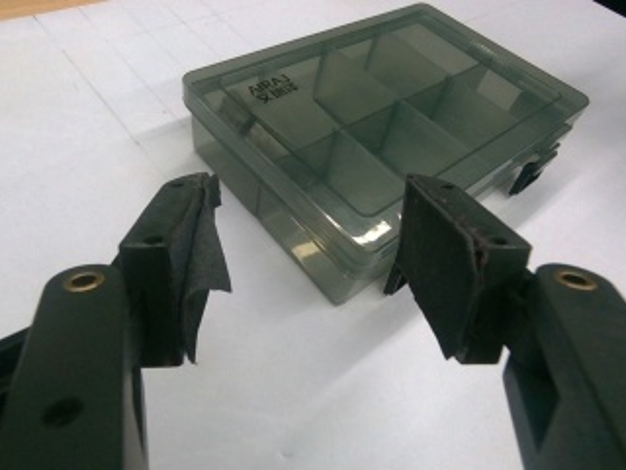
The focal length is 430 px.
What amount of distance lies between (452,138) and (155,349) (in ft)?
0.628

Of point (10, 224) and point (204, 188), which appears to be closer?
point (204, 188)

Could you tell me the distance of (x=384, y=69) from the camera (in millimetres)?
267

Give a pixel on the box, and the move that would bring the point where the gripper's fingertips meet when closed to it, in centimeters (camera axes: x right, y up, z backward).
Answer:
(380,128), offset (3.9, 5.4, -12.8)

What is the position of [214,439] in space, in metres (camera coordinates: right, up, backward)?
(-0.038, -0.078, -0.159)

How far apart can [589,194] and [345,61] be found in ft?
0.601

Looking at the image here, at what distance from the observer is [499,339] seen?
85 millimetres

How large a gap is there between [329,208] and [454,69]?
162 millimetres

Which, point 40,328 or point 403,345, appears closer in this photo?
point 40,328

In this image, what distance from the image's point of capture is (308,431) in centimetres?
16.7

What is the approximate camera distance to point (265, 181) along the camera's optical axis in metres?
0.191

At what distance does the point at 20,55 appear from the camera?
26.4 centimetres

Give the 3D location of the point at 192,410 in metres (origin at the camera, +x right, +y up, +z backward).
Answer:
(-0.047, -0.069, -0.163)

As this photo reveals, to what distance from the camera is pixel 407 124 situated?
9.33 inches

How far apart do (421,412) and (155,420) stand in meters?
0.108

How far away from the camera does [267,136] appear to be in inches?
7.71

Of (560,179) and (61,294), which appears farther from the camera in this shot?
(560,179)

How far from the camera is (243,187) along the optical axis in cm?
21.7
